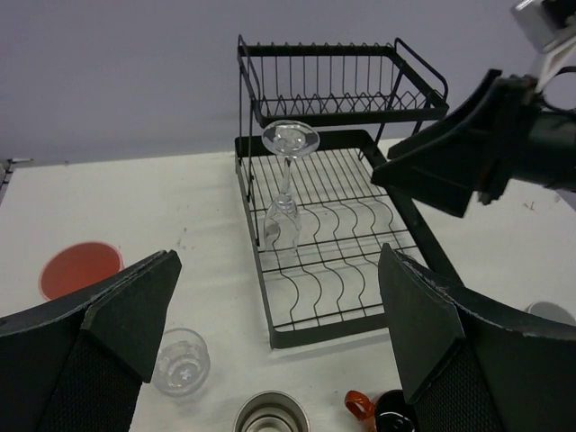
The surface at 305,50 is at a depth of 57.1 cm.
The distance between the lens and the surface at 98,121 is 67.0 cm.
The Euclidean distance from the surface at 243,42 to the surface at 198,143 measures 29.4 cm.
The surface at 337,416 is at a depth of 43.5 cm.
